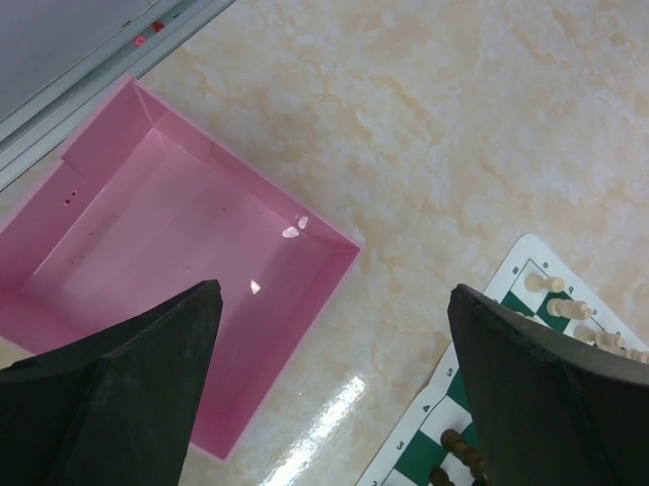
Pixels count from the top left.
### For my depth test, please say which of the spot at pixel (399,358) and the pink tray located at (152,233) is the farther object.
The spot at pixel (399,358).

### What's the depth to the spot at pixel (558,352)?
Approx. 0.083 m.

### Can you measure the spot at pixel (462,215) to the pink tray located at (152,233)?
Approx. 0.254 m.

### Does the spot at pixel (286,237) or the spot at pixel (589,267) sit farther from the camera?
The spot at pixel (589,267).

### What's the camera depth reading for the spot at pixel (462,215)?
Approx. 0.350 m.

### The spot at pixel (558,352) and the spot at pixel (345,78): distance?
Approx. 0.293 m.

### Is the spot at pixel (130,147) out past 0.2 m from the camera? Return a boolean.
True

